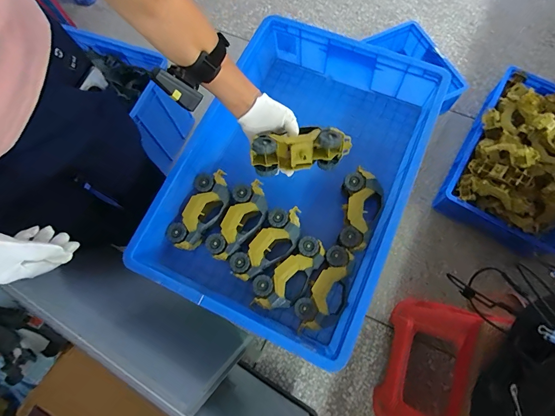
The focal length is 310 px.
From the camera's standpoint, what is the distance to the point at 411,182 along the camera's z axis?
1.864 feet

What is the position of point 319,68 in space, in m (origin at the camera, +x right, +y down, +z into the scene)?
(0.097, -0.324, 0.715)

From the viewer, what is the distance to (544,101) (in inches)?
37.59

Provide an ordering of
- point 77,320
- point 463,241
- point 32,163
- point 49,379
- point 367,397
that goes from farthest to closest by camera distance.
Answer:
point 463,241, point 367,397, point 49,379, point 77,320, point 32,163

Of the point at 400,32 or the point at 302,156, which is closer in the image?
the point at 302,156

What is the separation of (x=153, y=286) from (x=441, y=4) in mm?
1650

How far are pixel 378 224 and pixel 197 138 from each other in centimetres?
39.8

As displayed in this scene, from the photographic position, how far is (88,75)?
466mm

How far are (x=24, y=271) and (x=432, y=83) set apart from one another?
29.14 inches

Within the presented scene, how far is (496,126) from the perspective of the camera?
38.82 inches

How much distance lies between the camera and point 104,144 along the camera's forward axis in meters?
0.53

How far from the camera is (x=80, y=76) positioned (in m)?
0.45

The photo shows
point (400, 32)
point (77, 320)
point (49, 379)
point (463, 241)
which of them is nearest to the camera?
point (77, 320)

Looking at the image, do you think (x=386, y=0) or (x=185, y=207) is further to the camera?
(x=386, y=0)

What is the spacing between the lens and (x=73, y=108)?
0.50 m

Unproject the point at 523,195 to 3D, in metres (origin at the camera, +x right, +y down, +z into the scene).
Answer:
(0.710, -0.035, 0.866)

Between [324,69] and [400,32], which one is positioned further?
[400,32]

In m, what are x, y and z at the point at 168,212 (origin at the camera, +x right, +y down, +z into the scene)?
(-0.211, 0.009, 0.614)

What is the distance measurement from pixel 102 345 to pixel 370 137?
2.104 ft

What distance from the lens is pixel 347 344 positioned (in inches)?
19.71

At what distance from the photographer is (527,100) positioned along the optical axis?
3.035 feet

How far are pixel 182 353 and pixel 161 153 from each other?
0.77m

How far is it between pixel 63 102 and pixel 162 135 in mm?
638
